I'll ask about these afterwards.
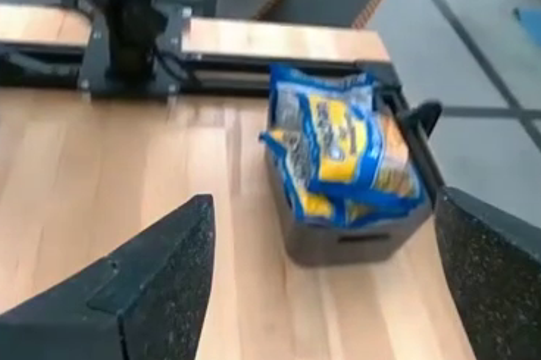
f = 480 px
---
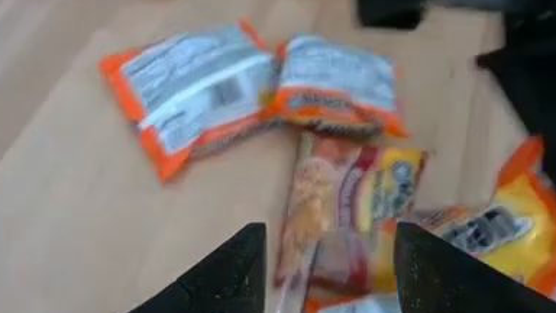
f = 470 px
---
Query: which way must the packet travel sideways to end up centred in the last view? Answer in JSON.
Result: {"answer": "right"}
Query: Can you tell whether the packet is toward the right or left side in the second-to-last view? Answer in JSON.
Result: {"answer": "right"}
